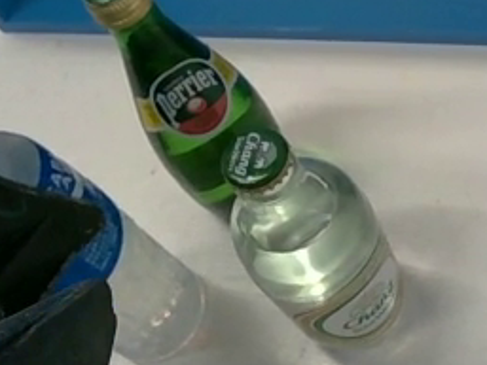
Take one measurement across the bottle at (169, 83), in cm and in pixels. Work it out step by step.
Actual size ≈ 4.9 cm
Endpoints: (138, 115), (205, 48)
Apparent size = sqrt((205 - 138)^2 + (115 - 48)^2) = 95 px
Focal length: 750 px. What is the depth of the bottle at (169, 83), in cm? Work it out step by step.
Distance from the camera = focal length * actual size / apparent size = 750 * 4.9 / 95 = 38.7 cm
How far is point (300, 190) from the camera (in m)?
0.300
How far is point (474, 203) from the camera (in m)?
0.438
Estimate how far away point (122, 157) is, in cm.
51.7
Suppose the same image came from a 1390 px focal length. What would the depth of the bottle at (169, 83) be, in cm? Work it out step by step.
Distance from the camera = focal length * actual size / apparent size = 1390 * 4.9 / 95 = 71.7 cm
